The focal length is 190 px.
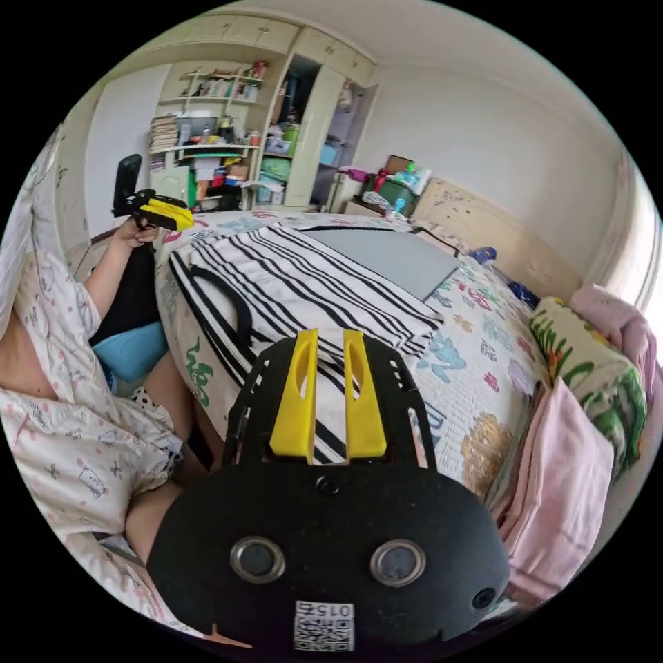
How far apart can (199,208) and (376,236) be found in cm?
308.1

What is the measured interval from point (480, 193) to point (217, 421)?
335.2cm

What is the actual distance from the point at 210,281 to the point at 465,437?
23.90 inches

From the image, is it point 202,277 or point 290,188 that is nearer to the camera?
point 202,277

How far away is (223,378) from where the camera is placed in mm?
302

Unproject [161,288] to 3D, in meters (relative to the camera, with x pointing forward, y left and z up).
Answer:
(0.510, 0.575, 0.162)

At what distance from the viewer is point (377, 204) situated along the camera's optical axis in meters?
2.172

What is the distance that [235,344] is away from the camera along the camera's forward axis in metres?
0.279

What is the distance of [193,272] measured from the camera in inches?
15.04

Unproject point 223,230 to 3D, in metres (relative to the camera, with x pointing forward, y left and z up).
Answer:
(0.658, 0.429, 0.427)

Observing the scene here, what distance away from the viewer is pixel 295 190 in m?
2.785

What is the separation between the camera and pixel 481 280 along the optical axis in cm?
122.8

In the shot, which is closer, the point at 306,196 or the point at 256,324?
the point at 256,324

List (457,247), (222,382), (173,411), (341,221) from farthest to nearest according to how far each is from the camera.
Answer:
(457,247) > (341,221) > (173,411) > (222,382)

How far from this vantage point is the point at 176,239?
0.567 meters

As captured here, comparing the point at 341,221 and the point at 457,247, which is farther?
the point at 457,247

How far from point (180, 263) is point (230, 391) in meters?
0.384

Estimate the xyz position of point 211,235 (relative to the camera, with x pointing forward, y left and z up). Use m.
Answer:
(0.604, 0.444, 0.377)

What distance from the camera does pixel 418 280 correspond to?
2.278 ft

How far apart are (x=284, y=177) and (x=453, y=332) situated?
3.391 meters

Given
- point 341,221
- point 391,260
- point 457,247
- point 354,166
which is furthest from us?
point 354,166

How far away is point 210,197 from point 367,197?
2.401m

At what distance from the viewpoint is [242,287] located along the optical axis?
1.206 ft
